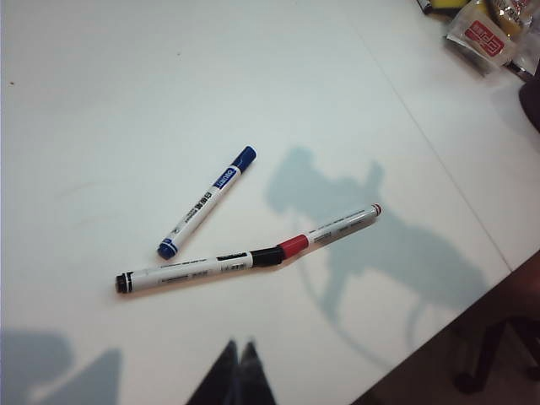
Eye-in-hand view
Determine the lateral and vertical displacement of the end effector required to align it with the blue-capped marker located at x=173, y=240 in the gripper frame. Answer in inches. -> Left: 3.2 in, down: 4.1 in.
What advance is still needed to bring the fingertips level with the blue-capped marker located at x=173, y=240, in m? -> ~0.201 m.
